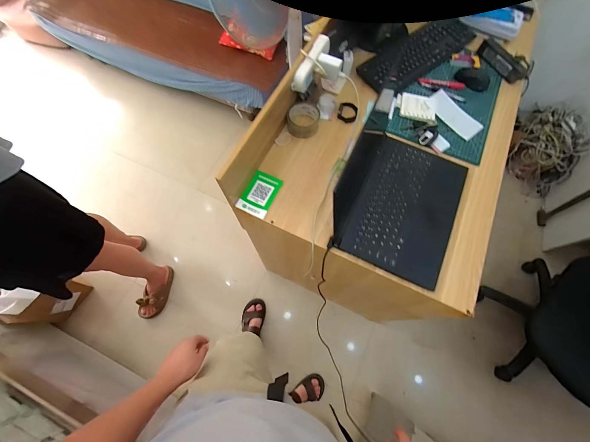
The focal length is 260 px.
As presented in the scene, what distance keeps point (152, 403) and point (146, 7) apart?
89.03 inches

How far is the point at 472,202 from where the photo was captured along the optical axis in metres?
0.667

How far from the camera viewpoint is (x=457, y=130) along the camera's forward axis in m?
0.739

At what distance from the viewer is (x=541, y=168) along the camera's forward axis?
1.421m

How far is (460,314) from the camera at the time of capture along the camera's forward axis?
1.904 ft

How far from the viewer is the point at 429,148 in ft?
2.370

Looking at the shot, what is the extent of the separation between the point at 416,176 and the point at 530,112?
125.3cm

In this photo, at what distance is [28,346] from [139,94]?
4.869 ft

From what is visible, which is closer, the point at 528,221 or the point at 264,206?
the point at 264,206

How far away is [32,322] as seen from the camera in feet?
3.648

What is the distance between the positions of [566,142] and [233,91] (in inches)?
68.46

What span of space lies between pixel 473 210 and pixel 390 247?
250mm

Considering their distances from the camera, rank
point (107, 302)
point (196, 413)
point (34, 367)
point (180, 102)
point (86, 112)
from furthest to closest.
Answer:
point (180, 102) → point (86, 112) → point (107, 302) → point (34, 367) → point (196, 413)

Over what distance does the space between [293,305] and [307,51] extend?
110.1 cm

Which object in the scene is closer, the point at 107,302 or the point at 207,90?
the point at 107,302

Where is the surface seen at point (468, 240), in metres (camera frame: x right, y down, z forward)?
(0.417, 0.047, 0.633)

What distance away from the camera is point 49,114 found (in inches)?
50.12

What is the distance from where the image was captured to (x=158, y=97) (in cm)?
174.5

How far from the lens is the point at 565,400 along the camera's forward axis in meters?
1.061

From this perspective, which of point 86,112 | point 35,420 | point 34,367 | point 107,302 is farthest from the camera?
point 86,112

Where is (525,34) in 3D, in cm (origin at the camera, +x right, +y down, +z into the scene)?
(75.4, -61.3, 85.9)

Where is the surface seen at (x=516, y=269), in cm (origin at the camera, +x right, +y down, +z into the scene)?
(117.9, 25.9, 139.6)

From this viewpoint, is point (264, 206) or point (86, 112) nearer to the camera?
point (264, 206)
